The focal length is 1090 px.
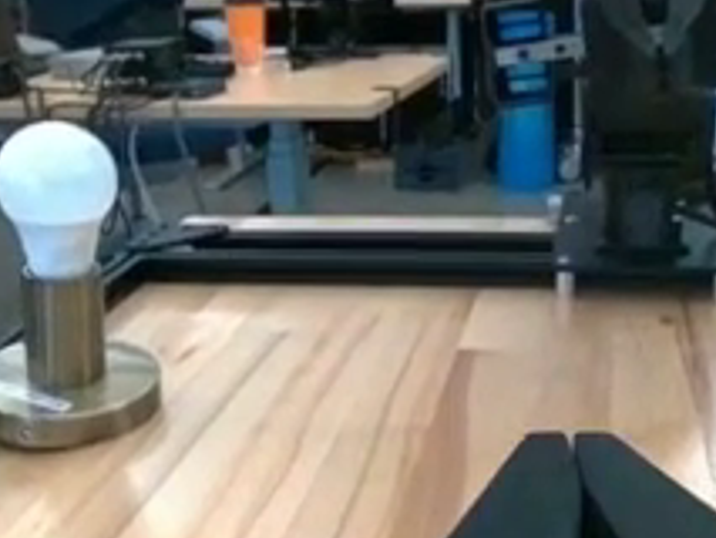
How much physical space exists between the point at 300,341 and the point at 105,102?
1489mm

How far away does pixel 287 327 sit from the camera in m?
0.71

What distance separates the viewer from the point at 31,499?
0.51m

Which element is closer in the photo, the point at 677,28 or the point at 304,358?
the point at 677,28

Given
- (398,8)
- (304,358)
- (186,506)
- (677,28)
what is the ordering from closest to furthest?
(186,506) → (677,28) → (304,358) → (398,8)

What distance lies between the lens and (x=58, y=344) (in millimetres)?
575

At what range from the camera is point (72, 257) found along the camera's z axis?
0.56 metres

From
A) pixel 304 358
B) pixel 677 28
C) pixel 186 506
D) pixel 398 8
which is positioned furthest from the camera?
pixel 398 8

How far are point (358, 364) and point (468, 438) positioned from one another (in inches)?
4.70

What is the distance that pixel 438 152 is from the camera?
7.391 ft

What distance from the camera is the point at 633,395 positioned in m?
0.58

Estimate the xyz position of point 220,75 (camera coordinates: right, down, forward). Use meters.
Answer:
(-0.273, -0.392, 2.276)

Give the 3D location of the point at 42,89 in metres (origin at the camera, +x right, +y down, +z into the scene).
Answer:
(-0.597, -0.343, 2.174)

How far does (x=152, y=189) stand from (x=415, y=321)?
2.04m

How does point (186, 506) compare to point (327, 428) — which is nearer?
point (186, 506)

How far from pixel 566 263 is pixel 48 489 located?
1.214 ft

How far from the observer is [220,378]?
0.63 metres

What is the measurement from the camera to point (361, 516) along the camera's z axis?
476 millimetres

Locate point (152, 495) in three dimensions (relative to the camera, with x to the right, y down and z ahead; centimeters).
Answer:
(-9.2, 10.4, 50.6)

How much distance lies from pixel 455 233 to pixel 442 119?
4.858ft

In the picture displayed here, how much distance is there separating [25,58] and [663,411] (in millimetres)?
2022

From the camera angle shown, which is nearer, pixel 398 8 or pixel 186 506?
pixel 186 506

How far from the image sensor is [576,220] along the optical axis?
789 millimetres
